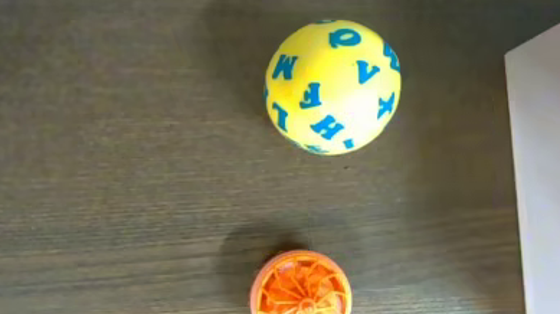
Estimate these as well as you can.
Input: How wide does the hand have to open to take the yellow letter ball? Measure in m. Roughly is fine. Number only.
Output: 0.06
